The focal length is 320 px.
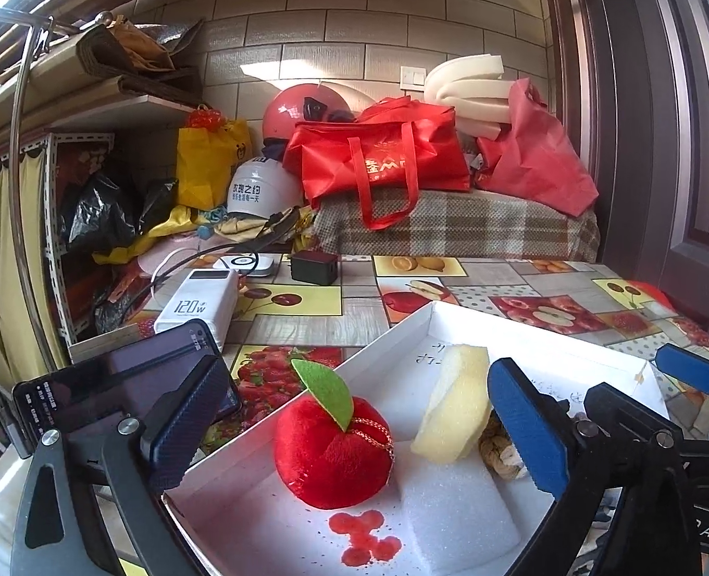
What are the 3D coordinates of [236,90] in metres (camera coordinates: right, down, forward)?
(-0.396, -0.651, 0.867)

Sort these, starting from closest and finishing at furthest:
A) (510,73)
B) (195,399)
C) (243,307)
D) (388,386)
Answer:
(195,399)
(388,386)
(243,307)
(510,73)

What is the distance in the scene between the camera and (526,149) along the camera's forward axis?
626 millimetres

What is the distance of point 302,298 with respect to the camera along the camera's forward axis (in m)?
0.432

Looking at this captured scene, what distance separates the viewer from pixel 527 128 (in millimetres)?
609

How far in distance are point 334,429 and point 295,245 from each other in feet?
2.179

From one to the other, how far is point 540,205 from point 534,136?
0.170 metres

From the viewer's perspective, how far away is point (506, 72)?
0.842 meters

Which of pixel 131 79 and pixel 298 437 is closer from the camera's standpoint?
pixel 298 437

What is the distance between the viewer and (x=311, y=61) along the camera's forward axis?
0.841 meters

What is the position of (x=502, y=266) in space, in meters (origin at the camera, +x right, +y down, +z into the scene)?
(0.282, -0.039, 0.564)

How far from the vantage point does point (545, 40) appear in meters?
0.774

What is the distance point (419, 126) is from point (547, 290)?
16.93 inches

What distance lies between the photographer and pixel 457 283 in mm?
495

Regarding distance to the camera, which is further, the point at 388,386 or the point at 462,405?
the point at 388,386

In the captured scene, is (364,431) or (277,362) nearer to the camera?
(364,431)

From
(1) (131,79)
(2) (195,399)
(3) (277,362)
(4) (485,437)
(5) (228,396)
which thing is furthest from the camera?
(1) (131,79)

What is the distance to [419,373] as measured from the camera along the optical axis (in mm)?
279

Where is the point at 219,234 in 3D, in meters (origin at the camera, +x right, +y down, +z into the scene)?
(-0.336, -0.131, 0.739)

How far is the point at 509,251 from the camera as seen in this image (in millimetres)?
712

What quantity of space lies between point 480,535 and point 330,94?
35.33 inches

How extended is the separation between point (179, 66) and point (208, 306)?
943 mm

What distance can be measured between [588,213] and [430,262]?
1.556 feet
